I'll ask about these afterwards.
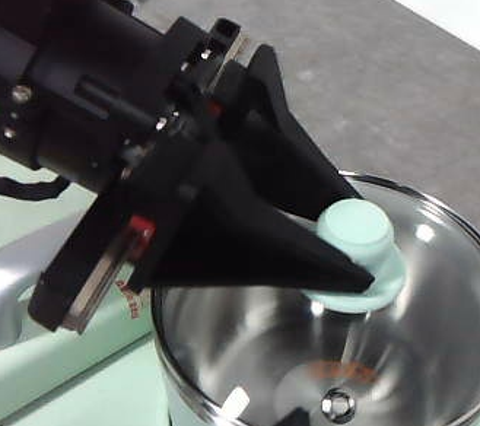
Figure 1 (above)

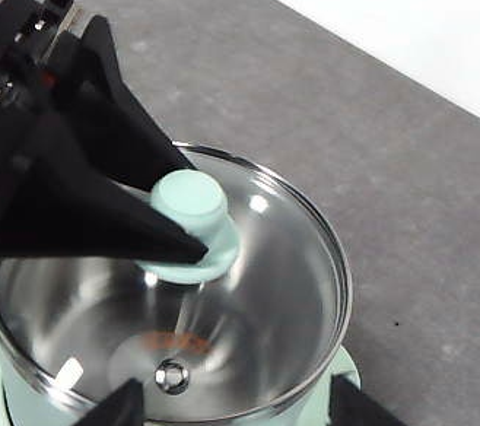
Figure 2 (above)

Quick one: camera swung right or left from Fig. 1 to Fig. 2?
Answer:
right
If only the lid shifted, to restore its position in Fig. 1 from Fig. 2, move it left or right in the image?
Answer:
right
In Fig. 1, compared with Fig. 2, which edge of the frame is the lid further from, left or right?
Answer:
left
